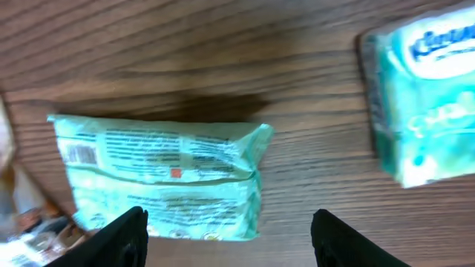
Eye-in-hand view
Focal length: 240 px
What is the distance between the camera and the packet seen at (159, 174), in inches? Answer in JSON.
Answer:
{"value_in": 5.0}
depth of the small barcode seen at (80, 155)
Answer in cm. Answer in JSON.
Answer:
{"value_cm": 13.4}
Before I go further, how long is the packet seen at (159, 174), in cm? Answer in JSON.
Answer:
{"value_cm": 11.5}
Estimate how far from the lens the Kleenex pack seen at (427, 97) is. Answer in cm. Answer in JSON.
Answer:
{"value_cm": 9.9}
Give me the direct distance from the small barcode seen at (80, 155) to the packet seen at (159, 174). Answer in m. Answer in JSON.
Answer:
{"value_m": 0.048}
